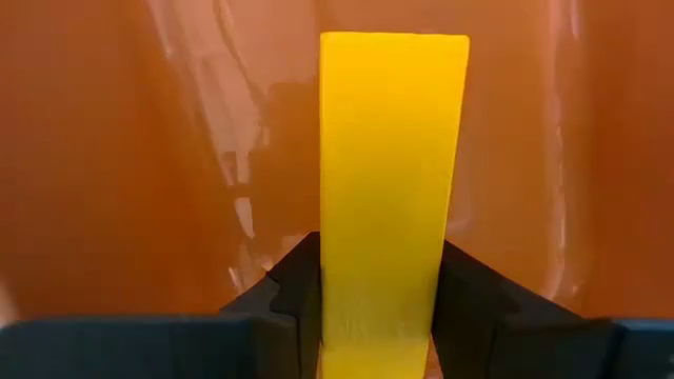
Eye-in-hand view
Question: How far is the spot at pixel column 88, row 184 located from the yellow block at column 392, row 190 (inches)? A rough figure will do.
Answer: 3

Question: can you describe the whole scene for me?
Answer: a dark gripper reaches in from the bottom left and right, with a plain yellow block between its fingers. behind it is a shiny orange-brown surface with some pale reflections. nothing else stands out in view.

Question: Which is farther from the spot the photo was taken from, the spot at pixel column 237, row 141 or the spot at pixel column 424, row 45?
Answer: spot at pixel column 237, row 141

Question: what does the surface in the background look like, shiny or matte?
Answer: shiny, with pale reflections

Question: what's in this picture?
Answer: a long yellow block is held between two dark gripper fingers in front of a glossy orange-brown surface.

